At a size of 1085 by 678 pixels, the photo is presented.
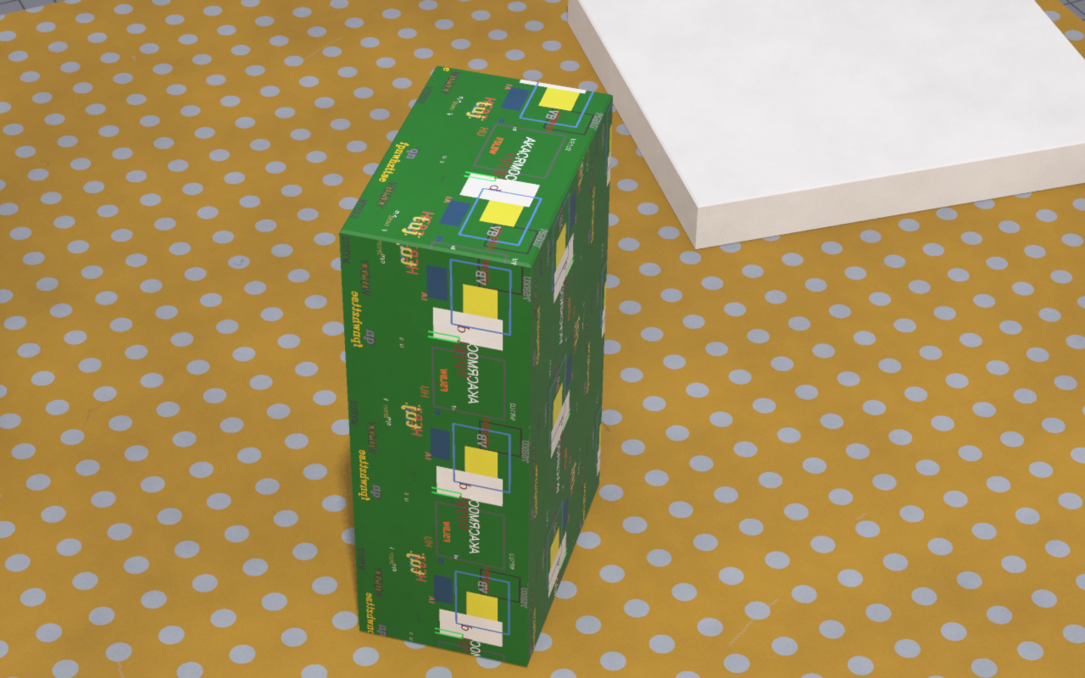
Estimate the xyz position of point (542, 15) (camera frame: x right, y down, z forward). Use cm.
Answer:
(0.0, -15.1, 114.2)

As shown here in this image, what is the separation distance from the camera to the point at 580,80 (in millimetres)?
1100

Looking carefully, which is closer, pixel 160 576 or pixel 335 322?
pixel 160 576

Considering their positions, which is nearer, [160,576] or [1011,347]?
[160,576]

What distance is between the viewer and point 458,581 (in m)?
0.806

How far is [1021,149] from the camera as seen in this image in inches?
40.26

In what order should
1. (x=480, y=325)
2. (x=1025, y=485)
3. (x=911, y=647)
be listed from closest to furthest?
(x=480, y=325)
(x=911, y=647)
(x=1025, y=485)

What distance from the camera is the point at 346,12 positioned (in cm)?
114.3

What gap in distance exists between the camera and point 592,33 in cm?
109.9

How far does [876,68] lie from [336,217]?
9.67 inches

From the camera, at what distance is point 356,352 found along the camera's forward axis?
75.5 cm

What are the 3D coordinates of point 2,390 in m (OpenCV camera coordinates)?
(-0.205, 0.019, 0.931)

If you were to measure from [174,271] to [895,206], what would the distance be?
298 millimetres

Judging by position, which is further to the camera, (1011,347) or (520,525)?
(1011,347)

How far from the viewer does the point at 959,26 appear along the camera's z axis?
109.6 cm

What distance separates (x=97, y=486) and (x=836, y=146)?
1.119 ft

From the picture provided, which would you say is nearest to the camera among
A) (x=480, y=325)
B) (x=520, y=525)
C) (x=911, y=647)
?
(x=480, y=325)

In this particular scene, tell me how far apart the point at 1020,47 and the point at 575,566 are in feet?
1.198

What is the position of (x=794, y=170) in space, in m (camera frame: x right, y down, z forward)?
(0.104, -0.069, 1.009)

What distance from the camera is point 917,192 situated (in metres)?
1.018

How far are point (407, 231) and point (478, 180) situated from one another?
0.033 meters

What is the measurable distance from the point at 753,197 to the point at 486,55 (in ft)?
0.586

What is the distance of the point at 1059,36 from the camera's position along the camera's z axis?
109.1cm
